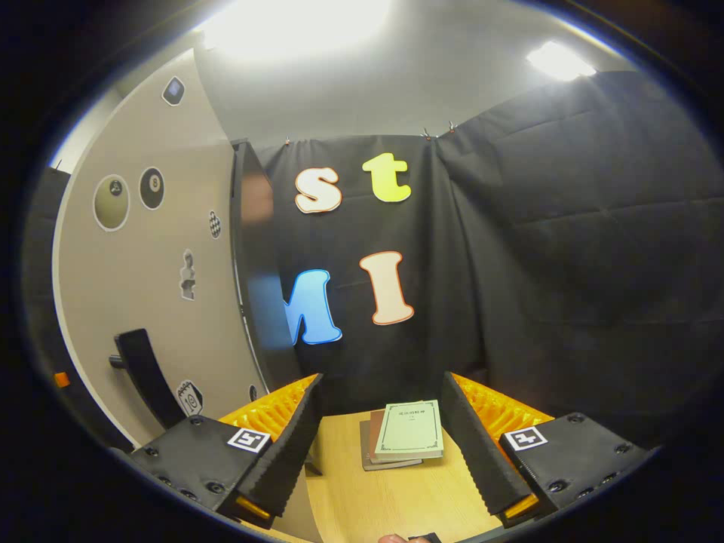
What's the z-distance of the spot at (x=242, y=415) from the camera, in mm?
87
From the camera, how far is the spot at (x=268, y=110), in mm?
918
In this picture, how far from the camera is the spot at (x=283, y=216), in mm?
801
Which is more close to camera, the spot at (x=317, y=250) or the spot at (x=460, y=443)?
spot at (x=460, y=443)
I need to know: is the spot at (x=555, y=290) nearer the camera than the spot at (x=394, y=130) is? Reply YES or NO.
YES
